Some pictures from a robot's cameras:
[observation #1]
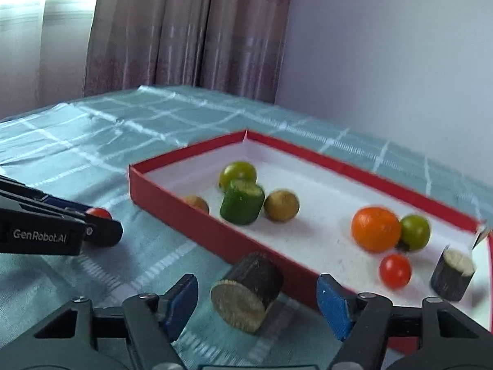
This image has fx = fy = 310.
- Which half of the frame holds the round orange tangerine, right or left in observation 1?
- right
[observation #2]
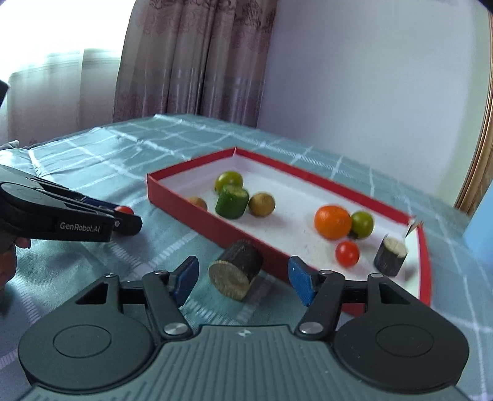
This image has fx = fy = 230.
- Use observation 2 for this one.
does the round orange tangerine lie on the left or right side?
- right
